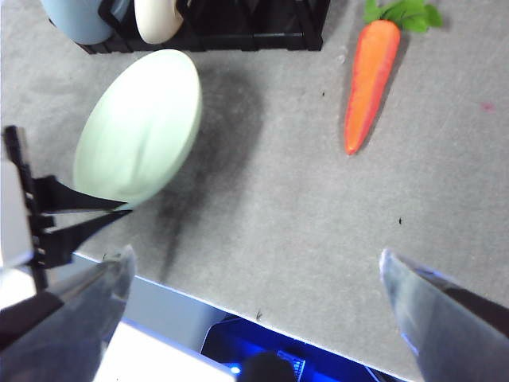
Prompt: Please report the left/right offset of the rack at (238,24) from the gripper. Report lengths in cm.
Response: Best guess: 2.8 cm left.

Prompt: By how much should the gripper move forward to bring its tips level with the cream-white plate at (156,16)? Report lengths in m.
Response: Looks like 0.330 m.

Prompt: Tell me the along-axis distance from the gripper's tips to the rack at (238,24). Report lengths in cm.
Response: 39.2 cm in the pointing direction.

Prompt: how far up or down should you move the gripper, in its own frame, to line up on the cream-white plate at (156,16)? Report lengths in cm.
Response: Go 10.7 cm up.

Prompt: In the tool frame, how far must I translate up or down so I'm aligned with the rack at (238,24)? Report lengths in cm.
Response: You'd move 10.3 cm up.

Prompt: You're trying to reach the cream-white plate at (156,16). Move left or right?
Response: Looks like left.

